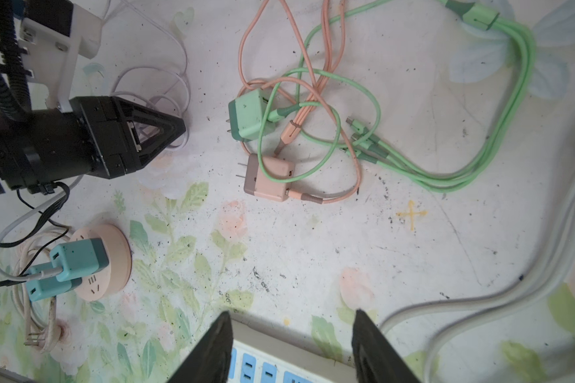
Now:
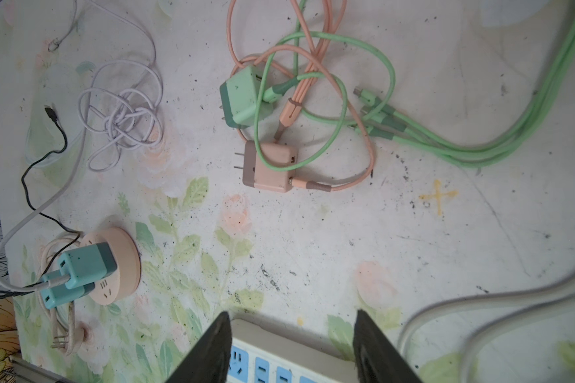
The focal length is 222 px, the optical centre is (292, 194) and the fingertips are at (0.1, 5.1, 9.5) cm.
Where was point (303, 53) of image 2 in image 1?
[306, 85]
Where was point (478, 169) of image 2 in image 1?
[444, 194]
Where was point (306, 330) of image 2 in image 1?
[292, 329]
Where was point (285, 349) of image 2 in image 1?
[272, 347]
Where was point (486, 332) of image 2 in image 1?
[446, 332]
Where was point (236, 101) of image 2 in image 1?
[243, 118]
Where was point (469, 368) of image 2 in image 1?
[431, 364]
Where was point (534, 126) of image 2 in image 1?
[486, 163]
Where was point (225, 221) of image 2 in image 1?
[222, 224]
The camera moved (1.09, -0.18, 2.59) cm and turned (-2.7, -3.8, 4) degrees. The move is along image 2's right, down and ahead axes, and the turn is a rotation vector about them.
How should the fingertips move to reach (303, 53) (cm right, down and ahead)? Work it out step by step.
In image 1: (306, 85)
Lens distortion: small
With the camera's turn undone = (306, 85) rotated by (2.7, 3.8, -4) degrees = (313, 70)
Shift in y = 70 - 53 = 17 px
Pixels from centre = 70 - 194 = -124 px
Depth = (focal length × move down - pixels from centre × move ahead) / shift = (222 × (-0.18) - (-124) × 2.59) / 17 = (-39.96 - (-321.16)) / 17 = 281.2 / 17 = 16.5 cm
Right of the camera ≈ 0.8 cm
Down from the camera ≈ -9.8 cm
From the fingertips = (right, down, depth) - fingertips = (0.8, -9.8, 16.5) - (0.1, 5.1, 9.5) = (0.7, -14.9, 7.0) cm
If I closed now, would that point be between the fingertips? no
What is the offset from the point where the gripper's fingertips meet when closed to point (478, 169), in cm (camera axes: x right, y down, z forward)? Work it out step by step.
In image 1: (444, 194)
Lens distortion: small
With the camera's turn undone = (444, 194) rotated by (2.7, 3.8, -4) degrees = (466, 172)
Shift in x = 466 - 478 = -12 px
Pixels from centre = 466 - 292 = 174 px
Depth = (focal length × move right - pixels from centre × move ahead) / shift = (222 × 1.09 - 174 × 2.59) / (-12) = (241.98 - 450.66) / (-12) = -208.68 / (-12) = 17.4 cm
Right of the camera = (x - centre x) × depth / focal length = (478 - 292) × 17.4 / 222 = 14.6 cm
Down from the camera = (y - centre y) × depth / focal length = (169 - 194) × 17.4 / 222 = -2.0 cm
From the fingertips = (right, down, depth) - fingertips = (14.6, -2.0, 17.4) - (0.1, 5.1, 9.5) = (14.5, -7.1, 7.9) cm
If I closed now, would that point be between the fingertips? no
